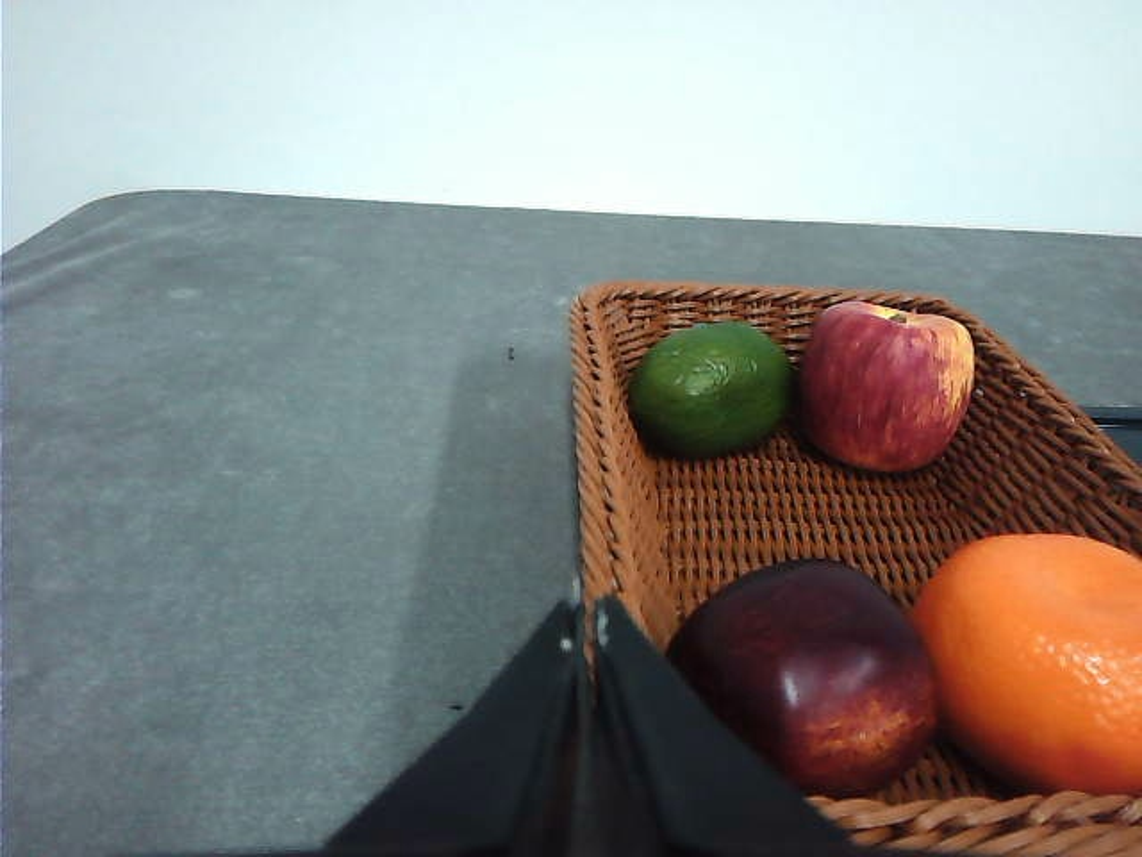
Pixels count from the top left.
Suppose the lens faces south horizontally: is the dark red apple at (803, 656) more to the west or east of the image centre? west
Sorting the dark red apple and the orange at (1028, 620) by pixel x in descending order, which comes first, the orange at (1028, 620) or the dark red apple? the orange
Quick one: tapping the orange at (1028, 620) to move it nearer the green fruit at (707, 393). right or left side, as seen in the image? right
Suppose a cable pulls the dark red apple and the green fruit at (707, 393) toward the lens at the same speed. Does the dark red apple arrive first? yes
